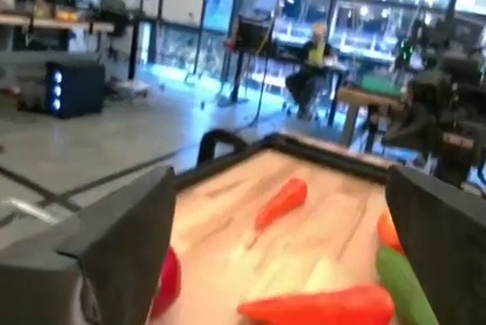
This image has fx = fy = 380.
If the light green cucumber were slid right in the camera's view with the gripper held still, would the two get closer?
no

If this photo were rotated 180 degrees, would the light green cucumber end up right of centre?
no

